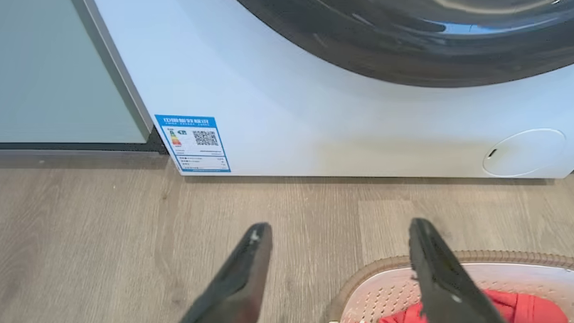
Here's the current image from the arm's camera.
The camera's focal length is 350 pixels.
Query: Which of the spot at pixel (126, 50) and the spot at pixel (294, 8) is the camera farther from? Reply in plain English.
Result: It would be the spot at pixel (126, 50).
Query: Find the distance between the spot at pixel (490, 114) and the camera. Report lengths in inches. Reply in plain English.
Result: Close to 15.4 in.
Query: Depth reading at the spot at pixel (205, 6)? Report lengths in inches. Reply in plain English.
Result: 12.5 in, roughly.
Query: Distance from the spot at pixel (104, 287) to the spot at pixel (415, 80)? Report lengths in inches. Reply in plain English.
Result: Roughly 17.7 in.
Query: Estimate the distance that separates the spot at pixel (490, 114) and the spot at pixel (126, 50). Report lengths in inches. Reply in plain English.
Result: Just about 15.6 in.
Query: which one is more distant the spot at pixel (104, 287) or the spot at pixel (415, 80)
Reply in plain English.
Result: The spot at pixel (104, 287) is the farther one.
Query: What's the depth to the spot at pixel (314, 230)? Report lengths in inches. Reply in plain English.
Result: The spot at pixel (314, 230) sits about 19.7 in away.
